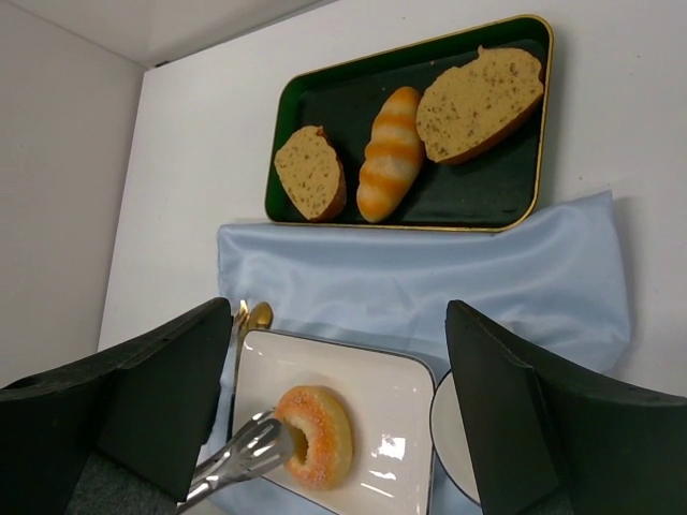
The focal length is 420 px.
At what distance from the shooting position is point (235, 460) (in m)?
0.404

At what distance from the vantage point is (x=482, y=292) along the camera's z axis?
341 millimetres

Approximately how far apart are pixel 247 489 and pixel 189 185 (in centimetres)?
44.1

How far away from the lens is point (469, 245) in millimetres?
342

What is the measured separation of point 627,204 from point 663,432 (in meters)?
0.301

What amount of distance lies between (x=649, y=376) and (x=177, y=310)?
23.15 inches

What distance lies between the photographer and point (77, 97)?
73.7 cm

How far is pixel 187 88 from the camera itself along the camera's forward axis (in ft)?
2.312

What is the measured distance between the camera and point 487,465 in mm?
103

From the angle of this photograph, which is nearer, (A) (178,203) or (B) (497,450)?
(B) (497,450)

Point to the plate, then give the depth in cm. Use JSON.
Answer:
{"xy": [397, 397], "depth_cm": 36.5}

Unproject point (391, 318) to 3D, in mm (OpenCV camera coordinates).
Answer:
(36, 60, 399)

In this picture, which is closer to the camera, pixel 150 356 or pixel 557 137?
pixel 150 356

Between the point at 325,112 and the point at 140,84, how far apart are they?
535 millimetres

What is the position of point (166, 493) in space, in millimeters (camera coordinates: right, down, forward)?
(-44, 56, 98)

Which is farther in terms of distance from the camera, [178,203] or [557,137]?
[178,203]

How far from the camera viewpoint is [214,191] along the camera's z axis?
0.616 metres

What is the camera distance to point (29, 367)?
0.732 m
